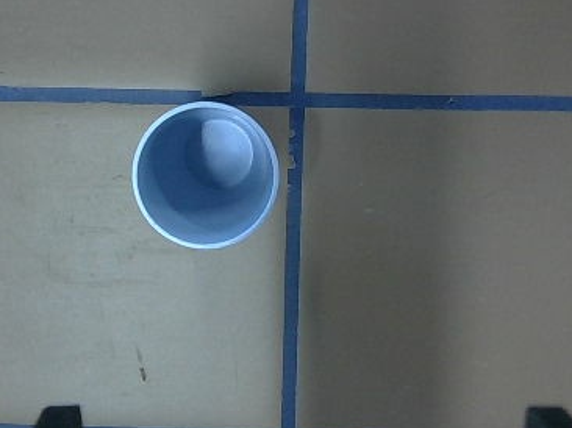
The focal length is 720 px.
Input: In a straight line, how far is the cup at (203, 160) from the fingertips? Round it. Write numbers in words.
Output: Thirty-four centimetres
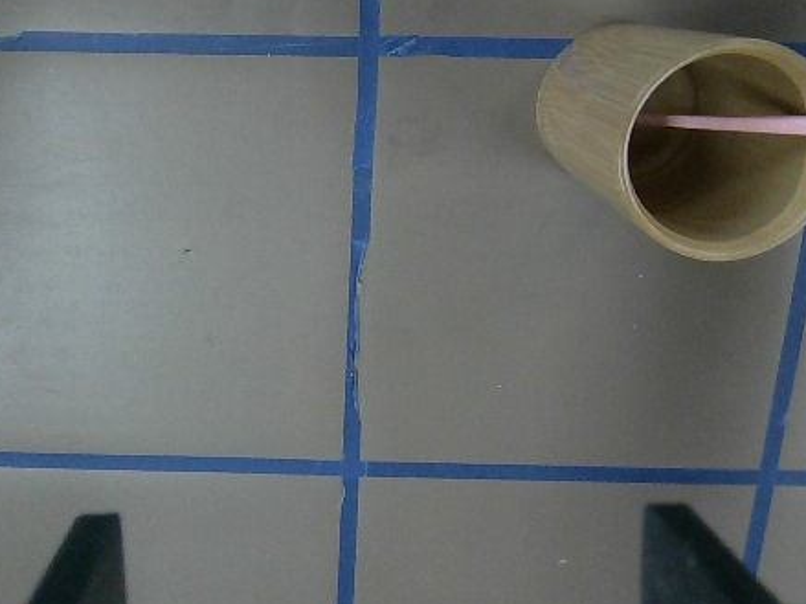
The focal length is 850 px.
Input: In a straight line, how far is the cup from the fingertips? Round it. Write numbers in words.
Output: Twenty-seven centimetres
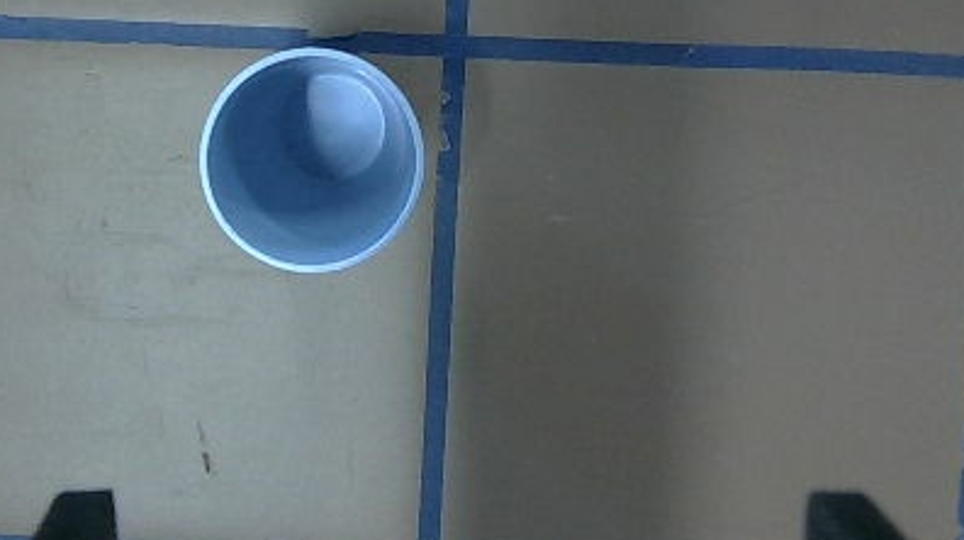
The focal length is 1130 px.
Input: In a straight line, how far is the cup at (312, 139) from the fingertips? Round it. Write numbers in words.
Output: Thirty-four centimetres
